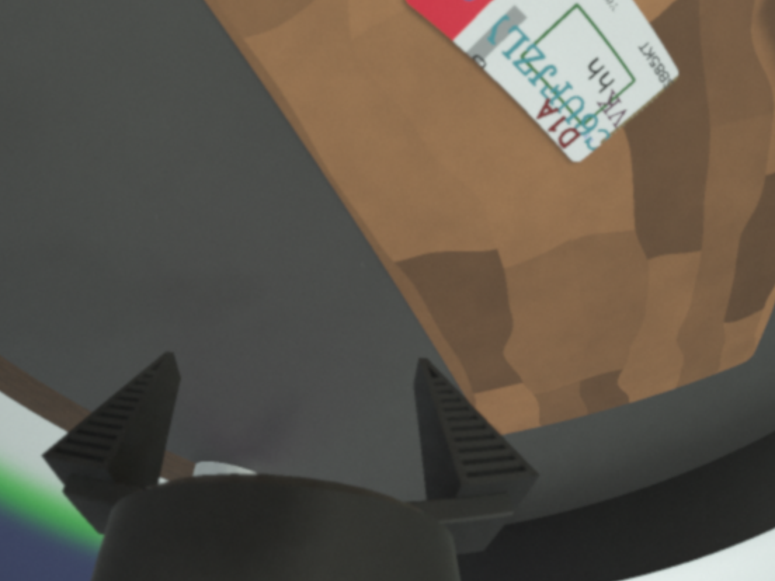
the spot at column 459, row 155 offset left or right of the jaws:
Right: 5.7 cm.
TCP lateral offset to the card at column 548, row 28:
Right: 7.8 cm.
L/R offset from the jaws to the spot at column 542, row 25:
Right: 7.6 cm.
axial distance tip to the card at column 548, row 28:
3.5 cm.
the spot at column 542, row 25 depth along approach from fingertips:
3.5 cm.
the spot at column 604, row 368 depth from viewpoint:
22.6 cm.
hand lateral shift for the spot at column 604, row 368:
Right: 18.2 cm.
Tool tip up/down in camera frame to the card at column 548, row 28:
Up.
